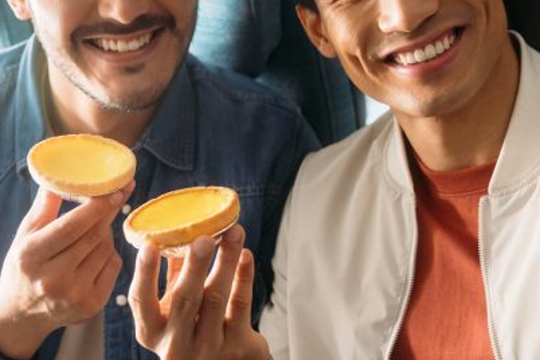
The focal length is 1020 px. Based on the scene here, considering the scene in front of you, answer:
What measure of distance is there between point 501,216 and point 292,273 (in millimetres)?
299

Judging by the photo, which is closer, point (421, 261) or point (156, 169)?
point (421, 261)

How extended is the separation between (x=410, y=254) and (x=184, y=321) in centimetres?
33

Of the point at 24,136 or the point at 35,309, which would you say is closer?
the point at 35,309

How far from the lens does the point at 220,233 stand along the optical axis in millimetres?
1152

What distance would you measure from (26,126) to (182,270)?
57 cm

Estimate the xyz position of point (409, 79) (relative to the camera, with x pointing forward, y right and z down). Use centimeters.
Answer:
(125, 17, -12)

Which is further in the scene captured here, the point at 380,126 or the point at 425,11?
the point at 380,126

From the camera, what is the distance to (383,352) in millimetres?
1274

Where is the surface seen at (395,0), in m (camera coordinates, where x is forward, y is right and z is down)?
(1.23, 0.15, -0.22)

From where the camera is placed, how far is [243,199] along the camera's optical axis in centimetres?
150

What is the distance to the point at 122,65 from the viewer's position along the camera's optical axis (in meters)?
1.45

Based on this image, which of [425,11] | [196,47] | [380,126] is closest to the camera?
[425,11]

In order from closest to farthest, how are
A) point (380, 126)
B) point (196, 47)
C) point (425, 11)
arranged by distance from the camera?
point (425, 11) < point (380, 126) < point (196, 47)

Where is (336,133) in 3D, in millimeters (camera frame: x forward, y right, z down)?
(1701, 111, -77)

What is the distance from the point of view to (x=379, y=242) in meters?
1.32

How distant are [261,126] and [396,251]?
354 mm

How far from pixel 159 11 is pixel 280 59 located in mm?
326

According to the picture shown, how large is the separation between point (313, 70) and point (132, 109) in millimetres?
344

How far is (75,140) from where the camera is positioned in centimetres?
136

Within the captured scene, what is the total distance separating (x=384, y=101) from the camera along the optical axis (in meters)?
1.29

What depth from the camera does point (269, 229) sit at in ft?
4.98

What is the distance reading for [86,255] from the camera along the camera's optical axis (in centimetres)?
119
